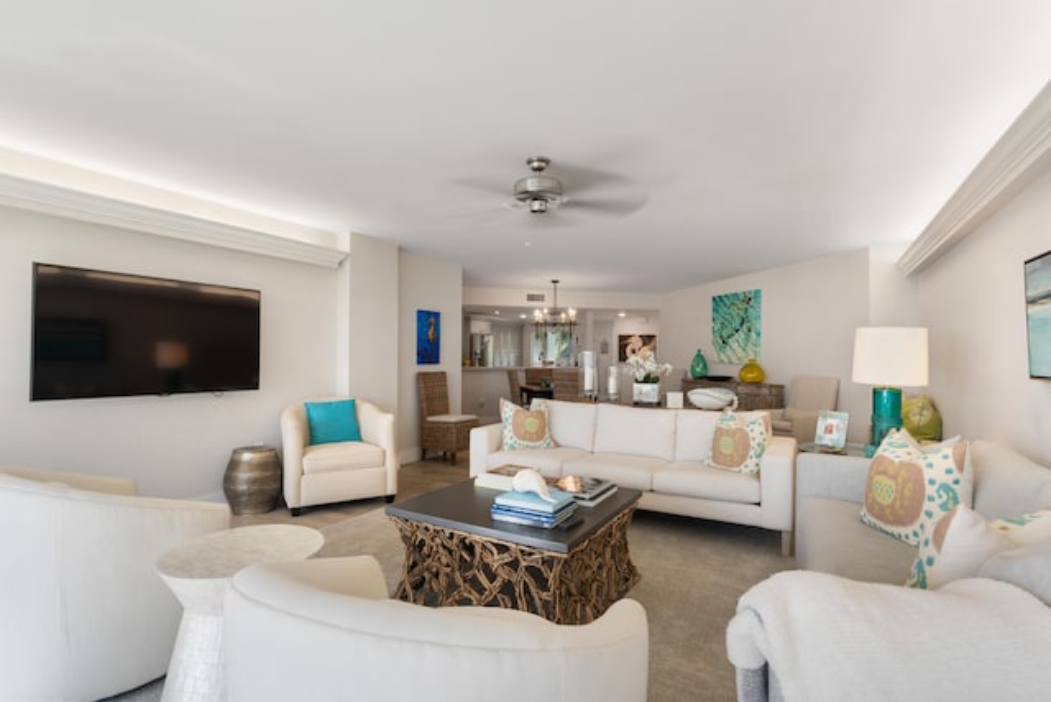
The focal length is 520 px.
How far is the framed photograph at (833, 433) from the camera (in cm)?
323.7
